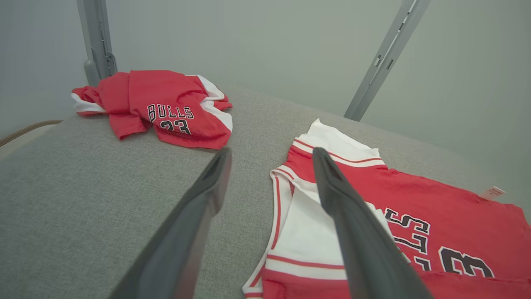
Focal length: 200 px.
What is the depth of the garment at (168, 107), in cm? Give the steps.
True size: about 23.7 cm
Endpoints: (72, 97), (229, 114)
Size in pixels = sqrt((229 - 72)^2 + (114 - 97)^2) = 158 px
Depth = focal length * true size / size in pixels = 200 * 23.7 / 158 = 30.0 cm
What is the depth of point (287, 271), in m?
0.181
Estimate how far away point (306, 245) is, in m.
0.207
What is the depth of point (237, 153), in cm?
29.4
